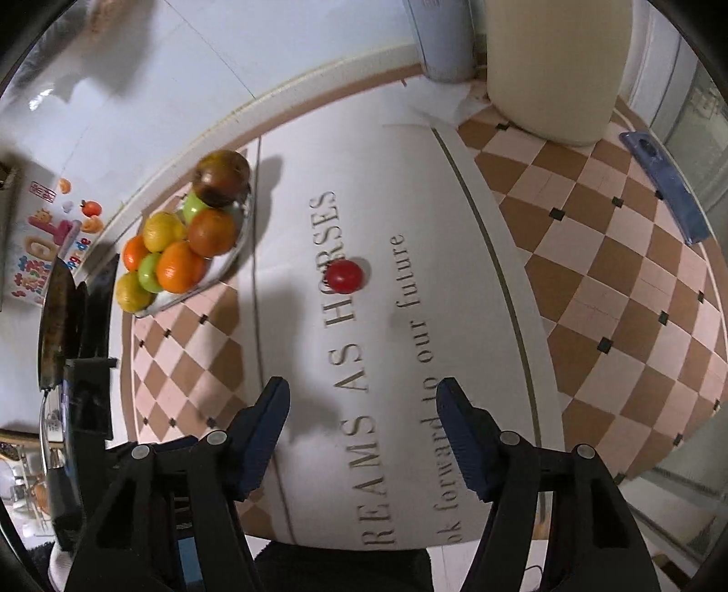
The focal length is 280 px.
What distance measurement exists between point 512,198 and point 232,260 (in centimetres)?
28.8

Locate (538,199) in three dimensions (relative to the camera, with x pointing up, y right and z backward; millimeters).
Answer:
(101, 162, -207)

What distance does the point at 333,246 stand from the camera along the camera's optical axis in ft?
0.853

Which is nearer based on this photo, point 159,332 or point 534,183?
point 534,183

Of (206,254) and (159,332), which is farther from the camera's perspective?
(159,332)

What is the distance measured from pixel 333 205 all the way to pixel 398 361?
0.548 feet

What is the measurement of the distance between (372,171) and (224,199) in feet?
0.523

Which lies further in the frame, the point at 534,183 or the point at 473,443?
the point at 534,183

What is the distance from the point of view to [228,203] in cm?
26.6

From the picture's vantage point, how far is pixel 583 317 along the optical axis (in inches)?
6.89

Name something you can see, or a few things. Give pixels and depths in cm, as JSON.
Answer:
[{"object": "mat", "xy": [409, 205], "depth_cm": 24.6}, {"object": "tray", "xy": [220, 267], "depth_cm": 28.8}]

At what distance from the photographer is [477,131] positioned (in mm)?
242

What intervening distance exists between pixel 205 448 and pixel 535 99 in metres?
0.346

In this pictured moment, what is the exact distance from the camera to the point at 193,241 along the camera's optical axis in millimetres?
256

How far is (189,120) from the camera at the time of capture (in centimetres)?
31.5

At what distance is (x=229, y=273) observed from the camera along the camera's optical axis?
29.8 centimetres

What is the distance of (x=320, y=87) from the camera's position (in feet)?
1.059

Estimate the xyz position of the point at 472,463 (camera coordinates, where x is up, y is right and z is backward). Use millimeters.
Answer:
(-43, 31, -65)
